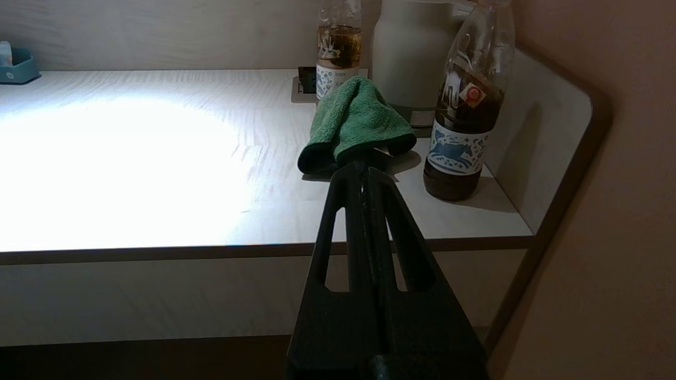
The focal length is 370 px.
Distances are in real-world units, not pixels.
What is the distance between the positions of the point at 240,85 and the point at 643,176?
62.9 centimetres

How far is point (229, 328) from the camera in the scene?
45.4 cm

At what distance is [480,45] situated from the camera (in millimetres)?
337

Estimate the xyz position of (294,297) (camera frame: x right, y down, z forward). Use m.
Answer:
(-0.051, 0.125, 0.422)

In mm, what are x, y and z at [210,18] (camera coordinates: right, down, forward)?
(-250, -335, 712)

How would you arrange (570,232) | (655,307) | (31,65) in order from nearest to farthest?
(655,307)
(570,232)
(31,65)

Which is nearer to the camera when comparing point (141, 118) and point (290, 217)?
point (290, 217)

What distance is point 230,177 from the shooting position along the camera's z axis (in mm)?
463

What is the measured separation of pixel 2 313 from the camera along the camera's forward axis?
40.5cm

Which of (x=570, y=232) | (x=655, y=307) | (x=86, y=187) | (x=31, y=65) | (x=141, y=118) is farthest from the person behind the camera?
(x=31, y=65)

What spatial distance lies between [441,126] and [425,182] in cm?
8.3

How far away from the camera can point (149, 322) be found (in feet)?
1.423

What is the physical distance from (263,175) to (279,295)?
0.152m

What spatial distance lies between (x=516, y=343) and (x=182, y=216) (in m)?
0.450

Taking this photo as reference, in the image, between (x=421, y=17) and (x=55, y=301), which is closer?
(x=55, y=301)

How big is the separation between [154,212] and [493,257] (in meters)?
0.383

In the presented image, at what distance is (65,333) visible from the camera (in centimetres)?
43.5

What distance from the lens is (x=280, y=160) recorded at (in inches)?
19.62

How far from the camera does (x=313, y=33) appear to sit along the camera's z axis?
2.441 feet

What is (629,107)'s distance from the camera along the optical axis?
29.7 centimetres

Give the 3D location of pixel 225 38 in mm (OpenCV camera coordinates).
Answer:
(-229, -305, 738)

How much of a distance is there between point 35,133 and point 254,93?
13.47 inches

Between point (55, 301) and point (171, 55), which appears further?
point (171, 55)
